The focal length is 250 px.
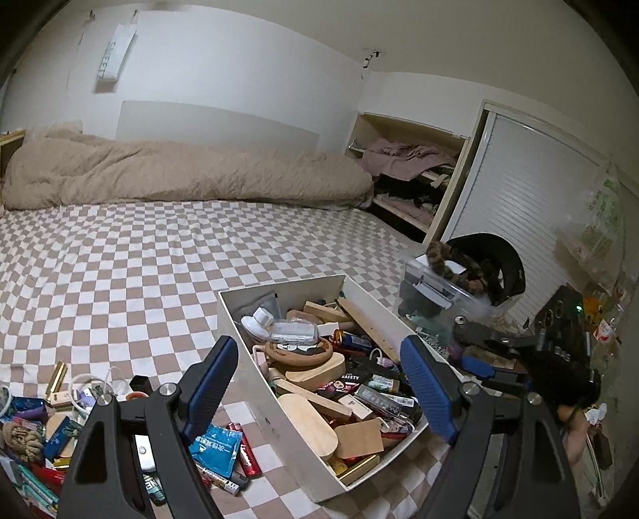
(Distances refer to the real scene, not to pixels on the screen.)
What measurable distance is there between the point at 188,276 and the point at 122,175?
0.612 metres

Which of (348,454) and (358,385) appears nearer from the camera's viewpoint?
(348,454)

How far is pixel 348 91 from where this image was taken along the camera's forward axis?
4.046 feet

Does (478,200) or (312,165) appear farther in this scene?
(312,165)

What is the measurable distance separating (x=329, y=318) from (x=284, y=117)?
1214 millimetres

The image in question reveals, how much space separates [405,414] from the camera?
0.261 metres

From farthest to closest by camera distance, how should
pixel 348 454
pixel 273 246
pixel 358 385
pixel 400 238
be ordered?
pixel 400 238 → pixel 273 246 → pixel 358 385 → pixel 348 454

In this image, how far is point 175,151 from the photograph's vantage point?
825 mm

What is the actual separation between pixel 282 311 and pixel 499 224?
985mm

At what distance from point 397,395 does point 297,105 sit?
1428 mm

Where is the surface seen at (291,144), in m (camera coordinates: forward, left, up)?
(1.285, 0.147, 0.753)

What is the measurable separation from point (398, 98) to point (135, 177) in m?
1.394

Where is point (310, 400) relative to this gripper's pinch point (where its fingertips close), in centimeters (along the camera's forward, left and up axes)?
(13.0, 0.7, -11.4)

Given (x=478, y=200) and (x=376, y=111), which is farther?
(x=376, y=111)

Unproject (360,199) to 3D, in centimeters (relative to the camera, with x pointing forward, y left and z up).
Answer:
(129.8, -24.0, 41.2)

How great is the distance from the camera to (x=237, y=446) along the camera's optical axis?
0.231 m

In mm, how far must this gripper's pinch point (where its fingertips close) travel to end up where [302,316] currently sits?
299

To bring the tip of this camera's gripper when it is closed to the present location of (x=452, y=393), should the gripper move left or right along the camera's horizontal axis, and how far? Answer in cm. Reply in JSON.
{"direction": "right", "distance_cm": 4.6}

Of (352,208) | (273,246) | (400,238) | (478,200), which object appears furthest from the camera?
(352,208)

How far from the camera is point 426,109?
981 millimetres

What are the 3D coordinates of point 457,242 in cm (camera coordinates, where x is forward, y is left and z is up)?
(46.3, -30.2, 6.6)

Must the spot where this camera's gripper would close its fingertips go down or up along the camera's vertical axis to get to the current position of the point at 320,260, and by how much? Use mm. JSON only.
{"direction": "up", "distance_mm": 74}

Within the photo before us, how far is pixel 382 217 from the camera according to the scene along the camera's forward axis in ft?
4.621

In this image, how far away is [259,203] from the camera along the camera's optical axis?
3.363ft

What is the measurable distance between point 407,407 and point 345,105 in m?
1.611

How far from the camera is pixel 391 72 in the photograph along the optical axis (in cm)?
107.9

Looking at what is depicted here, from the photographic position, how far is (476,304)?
1.147 feet
